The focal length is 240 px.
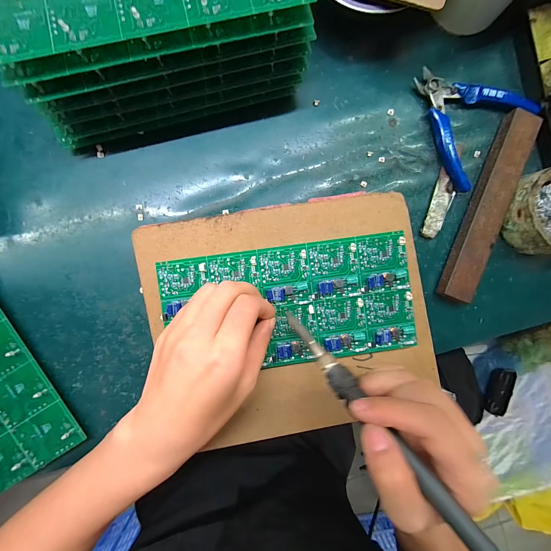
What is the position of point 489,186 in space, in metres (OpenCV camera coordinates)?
(0.212, -0.089, 0.243)

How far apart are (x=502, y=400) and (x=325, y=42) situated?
825mm

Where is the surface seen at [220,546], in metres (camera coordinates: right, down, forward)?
(-0.045, 0.222, 0.200)

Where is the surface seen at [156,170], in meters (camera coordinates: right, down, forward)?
(-0.117, -0.103, 0.241)

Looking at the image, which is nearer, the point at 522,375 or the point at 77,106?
the point at 77,106

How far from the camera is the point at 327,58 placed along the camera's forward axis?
24.8 centimetres

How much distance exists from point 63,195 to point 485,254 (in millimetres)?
420

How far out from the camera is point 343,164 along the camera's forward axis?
0.251 metres

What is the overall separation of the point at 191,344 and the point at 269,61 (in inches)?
9.26

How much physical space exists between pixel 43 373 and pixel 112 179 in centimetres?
19.9

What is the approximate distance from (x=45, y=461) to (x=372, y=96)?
19.06 inches

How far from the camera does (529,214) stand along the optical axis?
0.229 meters

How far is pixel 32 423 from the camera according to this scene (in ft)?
0.766

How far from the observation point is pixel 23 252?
24.0 centimetres

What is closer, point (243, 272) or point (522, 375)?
point (243, 272)

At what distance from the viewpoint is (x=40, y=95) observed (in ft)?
0.611

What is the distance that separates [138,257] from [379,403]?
227 mm

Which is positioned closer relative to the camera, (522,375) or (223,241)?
(223,241)

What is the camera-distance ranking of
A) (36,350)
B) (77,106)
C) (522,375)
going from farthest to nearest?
(522,375), (36,350), (77,106)

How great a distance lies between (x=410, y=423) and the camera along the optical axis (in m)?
0.141

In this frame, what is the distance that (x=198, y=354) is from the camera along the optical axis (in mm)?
146

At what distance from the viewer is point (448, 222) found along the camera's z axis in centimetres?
25.8

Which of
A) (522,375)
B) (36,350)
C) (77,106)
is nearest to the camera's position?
(77,106)
